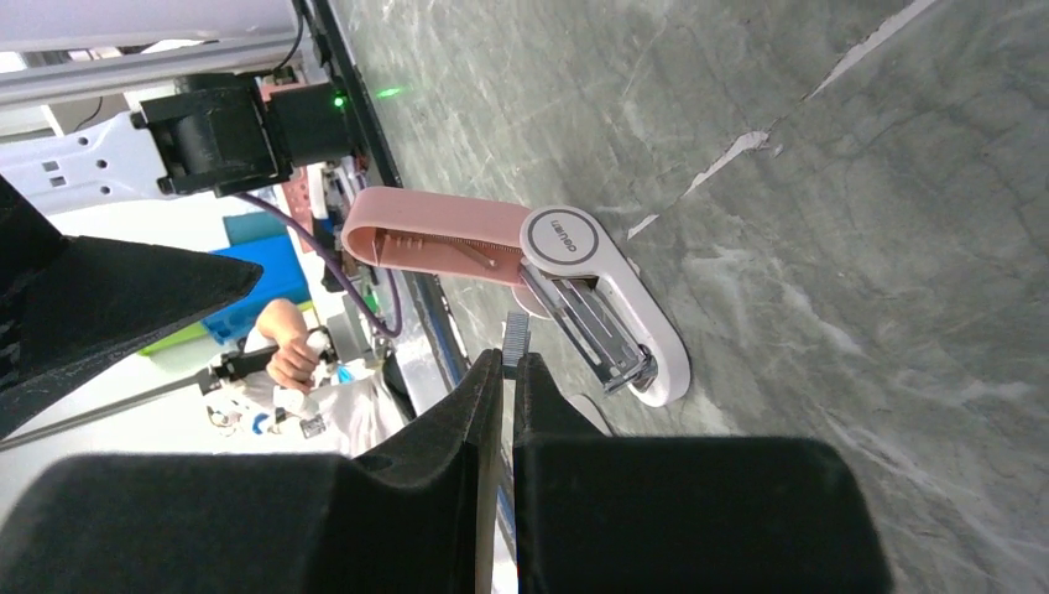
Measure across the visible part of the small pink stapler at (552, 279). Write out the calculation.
Physical size ≈ 10.2 cm
Edges: (378, 186), (684, 349)
Size in the image = sqrt((684 - 378)^2 + (349 - 186)^2) = 347 px
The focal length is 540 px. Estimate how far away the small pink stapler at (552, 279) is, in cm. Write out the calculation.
Distance from the camera = focal length * physical size / size in the image = 540 * 10.2 / 347 = 15.9 cm
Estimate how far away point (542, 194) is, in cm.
19.5
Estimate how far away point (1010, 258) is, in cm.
7.1
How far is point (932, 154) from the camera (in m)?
0.076
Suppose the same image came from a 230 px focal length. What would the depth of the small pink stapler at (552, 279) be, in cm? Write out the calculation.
Distance from the camera = focal length * physical size / size in the image = 230 * 10.2 / 347 = 6.8 cm
